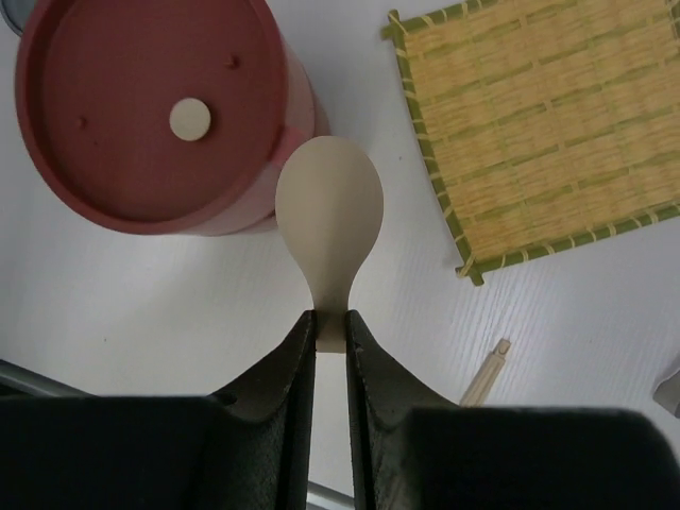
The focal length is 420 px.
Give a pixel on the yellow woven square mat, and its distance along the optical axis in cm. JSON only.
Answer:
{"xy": [542, 128], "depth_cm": 32.9}

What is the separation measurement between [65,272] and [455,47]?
41.0 cm

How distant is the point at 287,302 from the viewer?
1.218 feet

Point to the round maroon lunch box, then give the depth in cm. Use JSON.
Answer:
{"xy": [149, 106], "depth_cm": 21.3}

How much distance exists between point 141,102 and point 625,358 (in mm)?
389

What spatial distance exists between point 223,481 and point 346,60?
36.8 cm

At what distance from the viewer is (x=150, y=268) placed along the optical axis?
0.388m

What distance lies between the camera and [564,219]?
0.328m

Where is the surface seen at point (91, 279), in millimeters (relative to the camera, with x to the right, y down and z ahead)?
(-239, 21, 398)

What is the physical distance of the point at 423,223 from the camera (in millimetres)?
351

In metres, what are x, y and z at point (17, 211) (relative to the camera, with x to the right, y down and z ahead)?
(-0.318, -0.046, 0.405)

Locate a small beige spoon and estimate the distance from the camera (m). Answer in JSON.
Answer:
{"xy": [329, 202], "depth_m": 0.137}

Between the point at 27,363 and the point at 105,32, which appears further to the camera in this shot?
the point at 27,363

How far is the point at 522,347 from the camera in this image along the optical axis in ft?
1.129

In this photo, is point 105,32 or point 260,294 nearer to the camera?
point 105,32

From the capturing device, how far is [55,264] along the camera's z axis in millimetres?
402

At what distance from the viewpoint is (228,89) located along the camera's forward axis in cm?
20.7

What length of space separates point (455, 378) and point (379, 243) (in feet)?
0.432

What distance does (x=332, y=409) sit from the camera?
0.371m

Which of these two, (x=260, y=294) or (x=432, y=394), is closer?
(x=432, y=394)
